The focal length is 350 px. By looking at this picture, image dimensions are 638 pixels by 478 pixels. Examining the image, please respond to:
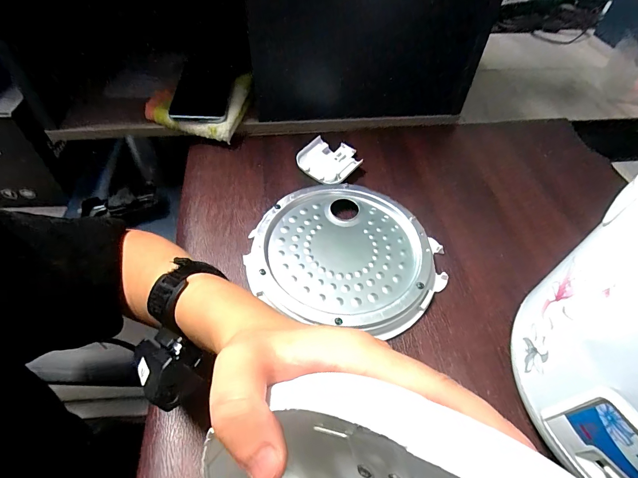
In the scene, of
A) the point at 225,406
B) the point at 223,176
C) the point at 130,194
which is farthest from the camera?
the point at 130,194

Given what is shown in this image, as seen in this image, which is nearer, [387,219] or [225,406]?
[225,406]

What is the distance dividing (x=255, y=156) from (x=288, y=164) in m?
0.050

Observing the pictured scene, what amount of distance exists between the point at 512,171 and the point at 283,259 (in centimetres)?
37.4

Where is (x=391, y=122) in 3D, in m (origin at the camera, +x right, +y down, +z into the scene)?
(0.113, -0.182, 0.541)

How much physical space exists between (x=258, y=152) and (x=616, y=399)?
1.438 feet

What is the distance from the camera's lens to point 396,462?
129 millimetres

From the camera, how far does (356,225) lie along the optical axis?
39.6 cm

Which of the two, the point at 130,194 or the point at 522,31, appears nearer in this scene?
the point at 130,194

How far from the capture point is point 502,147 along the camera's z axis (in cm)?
53.7

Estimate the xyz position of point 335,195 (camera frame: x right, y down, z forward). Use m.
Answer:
(0.020, -0.053, 0.420)

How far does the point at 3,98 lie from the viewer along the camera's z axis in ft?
1.489

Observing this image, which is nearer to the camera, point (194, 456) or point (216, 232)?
point (194, 456)

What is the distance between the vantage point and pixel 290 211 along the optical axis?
40.4 cm

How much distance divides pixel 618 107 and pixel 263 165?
2.251 feet

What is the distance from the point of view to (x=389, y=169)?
482mm

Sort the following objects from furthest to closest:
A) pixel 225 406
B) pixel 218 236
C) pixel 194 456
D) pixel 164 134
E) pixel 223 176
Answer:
pixel 164 134 → pixel 223 176 → pixel 218 236 → pixel 194 456 → pixel 225 406

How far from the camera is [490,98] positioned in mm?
599

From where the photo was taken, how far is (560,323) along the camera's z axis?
23.3 cm

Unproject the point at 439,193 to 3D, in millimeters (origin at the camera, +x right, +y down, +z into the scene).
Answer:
(161, -61, 466)

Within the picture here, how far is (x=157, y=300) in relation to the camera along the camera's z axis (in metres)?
0.250

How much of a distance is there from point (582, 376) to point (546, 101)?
25.16 inches

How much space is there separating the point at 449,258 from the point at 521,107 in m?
0.415
